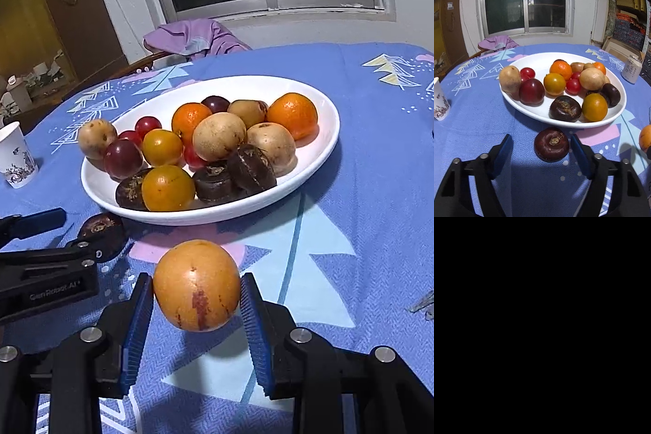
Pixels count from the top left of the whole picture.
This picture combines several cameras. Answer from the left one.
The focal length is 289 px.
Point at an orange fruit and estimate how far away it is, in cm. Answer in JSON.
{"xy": [197, 284], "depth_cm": 10.8}
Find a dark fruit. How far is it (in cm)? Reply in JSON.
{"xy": [104, 233], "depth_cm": 20.8}
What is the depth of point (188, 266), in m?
0.11
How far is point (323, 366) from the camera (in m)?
0.06
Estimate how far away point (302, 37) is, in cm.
108.5
